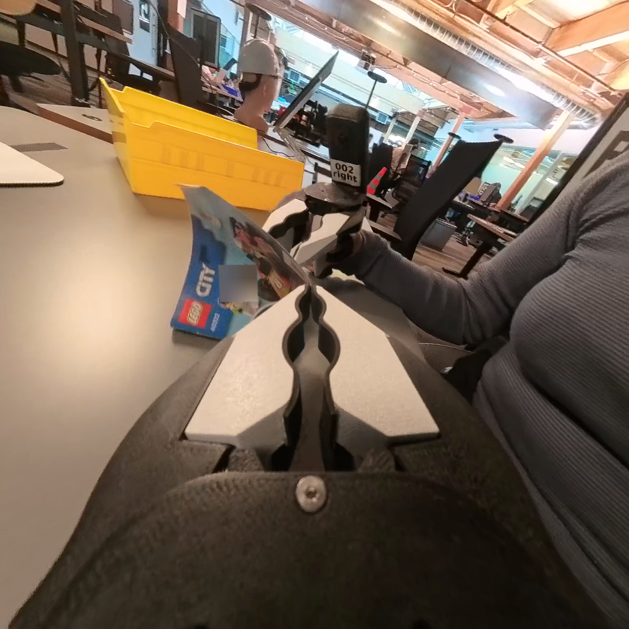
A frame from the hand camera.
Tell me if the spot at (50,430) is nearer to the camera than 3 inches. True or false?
false
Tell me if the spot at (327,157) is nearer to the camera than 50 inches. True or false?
false
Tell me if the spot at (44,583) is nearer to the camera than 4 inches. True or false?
true
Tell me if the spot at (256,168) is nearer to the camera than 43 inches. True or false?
true
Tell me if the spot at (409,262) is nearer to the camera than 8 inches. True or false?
false
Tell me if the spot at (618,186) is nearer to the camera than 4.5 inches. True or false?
false
